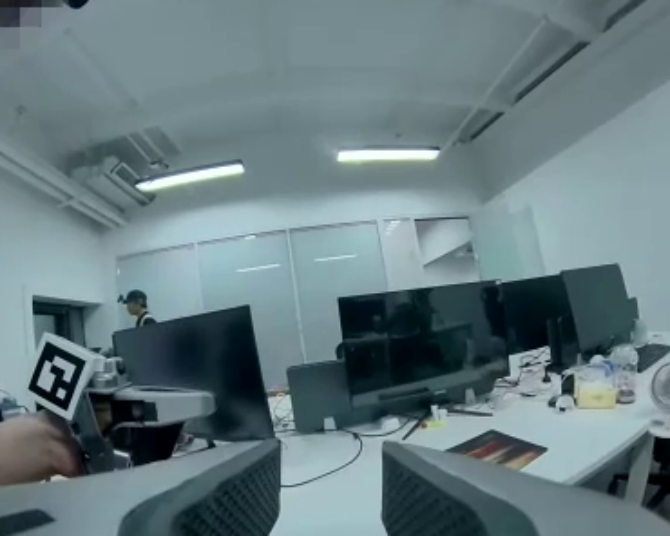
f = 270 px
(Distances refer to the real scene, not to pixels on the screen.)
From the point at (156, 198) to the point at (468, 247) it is 14.7 feet.
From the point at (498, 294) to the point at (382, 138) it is 11.6 feet.
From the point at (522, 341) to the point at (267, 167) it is 11.5 feet.
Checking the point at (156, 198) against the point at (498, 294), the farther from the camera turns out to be the point at (156, 198).
